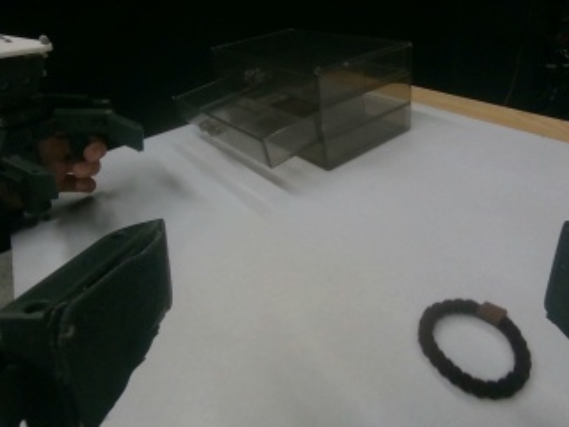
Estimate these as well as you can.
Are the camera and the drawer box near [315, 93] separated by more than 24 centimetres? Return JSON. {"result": true}
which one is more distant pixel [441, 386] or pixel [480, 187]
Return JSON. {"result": "pixel [480, 187]"}
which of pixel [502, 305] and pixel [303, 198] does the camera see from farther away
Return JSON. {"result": "pixel [303, 198]"}
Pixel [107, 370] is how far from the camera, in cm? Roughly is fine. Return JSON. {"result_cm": 7}
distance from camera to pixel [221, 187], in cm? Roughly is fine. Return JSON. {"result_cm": 42}
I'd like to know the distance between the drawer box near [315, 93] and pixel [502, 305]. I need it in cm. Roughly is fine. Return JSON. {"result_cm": 24}
